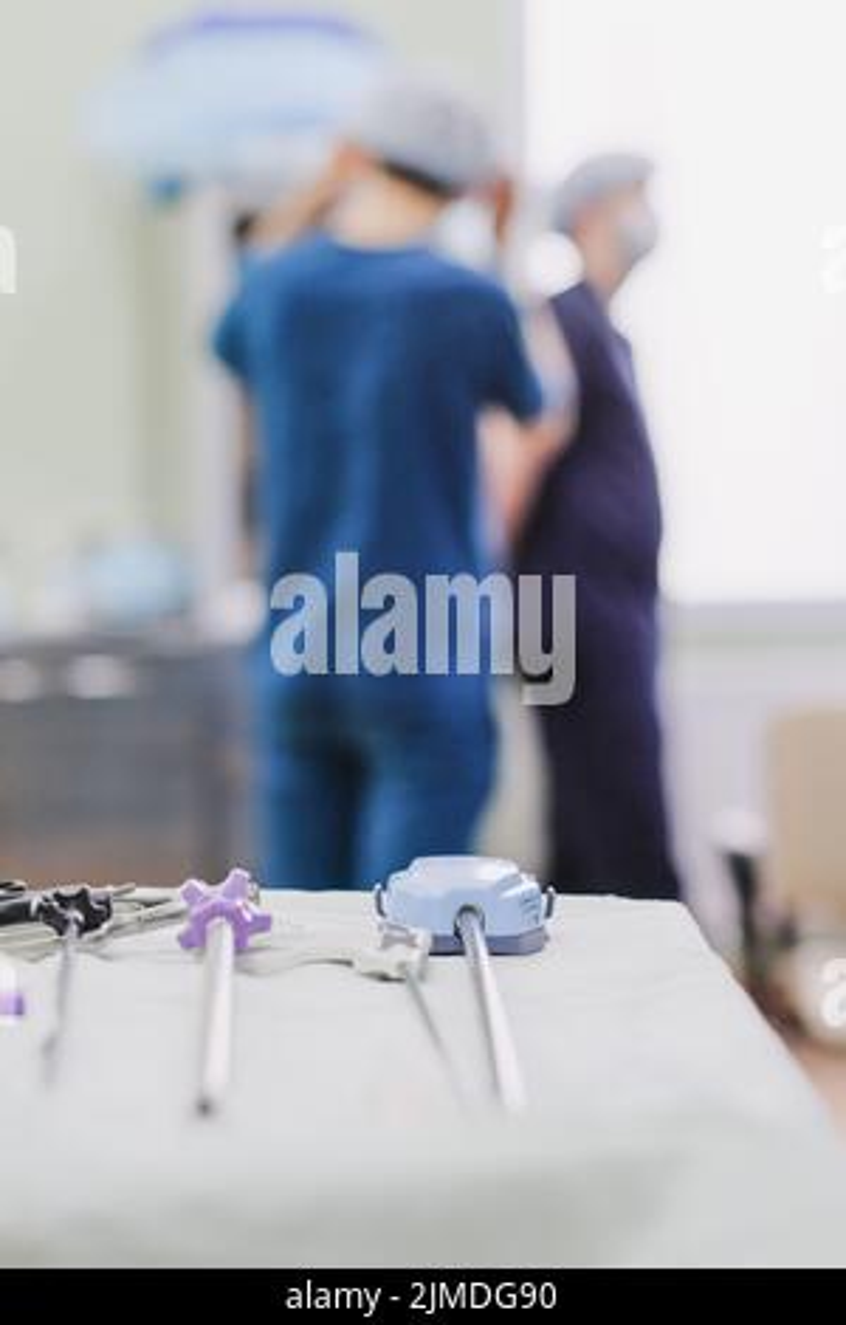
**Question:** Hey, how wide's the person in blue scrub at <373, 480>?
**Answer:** 43 cm

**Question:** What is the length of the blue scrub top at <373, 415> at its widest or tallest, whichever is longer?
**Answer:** 67 cm

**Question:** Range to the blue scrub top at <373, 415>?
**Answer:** 418 cm

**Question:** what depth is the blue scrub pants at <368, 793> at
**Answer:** 428 cm

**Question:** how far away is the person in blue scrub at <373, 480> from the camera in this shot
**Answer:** 417 cm

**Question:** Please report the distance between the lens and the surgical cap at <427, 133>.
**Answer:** 423 cm

